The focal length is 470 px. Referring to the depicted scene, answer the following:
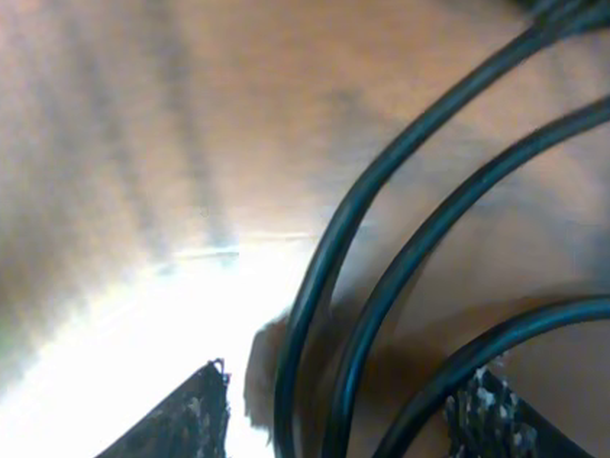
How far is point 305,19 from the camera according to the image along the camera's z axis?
0.104m

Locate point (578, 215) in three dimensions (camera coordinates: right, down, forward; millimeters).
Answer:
(55, -3, 91)

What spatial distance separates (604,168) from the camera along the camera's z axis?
90mm

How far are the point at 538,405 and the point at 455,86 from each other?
2.66 inches

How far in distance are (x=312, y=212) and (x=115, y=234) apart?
0.048 m

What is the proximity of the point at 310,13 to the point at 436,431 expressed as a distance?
9.4 centimetres

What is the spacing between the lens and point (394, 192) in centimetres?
9.9

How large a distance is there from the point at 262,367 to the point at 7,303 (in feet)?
0.224

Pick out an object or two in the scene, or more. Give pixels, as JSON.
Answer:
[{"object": "cables", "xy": [290, 380]}]

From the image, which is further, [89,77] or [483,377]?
[89,77]

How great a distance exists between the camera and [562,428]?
92 mm

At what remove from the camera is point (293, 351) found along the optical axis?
10.3cm

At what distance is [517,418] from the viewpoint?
67 mm

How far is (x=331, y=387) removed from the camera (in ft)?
0.335

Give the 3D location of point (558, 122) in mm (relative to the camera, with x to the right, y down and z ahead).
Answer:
(51, -21, 92)

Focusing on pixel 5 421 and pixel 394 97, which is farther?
pixel 5 421

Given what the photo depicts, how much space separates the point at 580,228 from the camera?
91 mm
